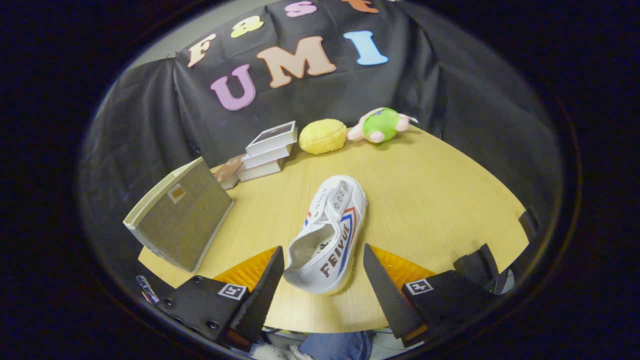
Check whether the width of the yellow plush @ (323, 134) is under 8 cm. no
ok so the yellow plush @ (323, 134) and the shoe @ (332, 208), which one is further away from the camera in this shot the yellow plush
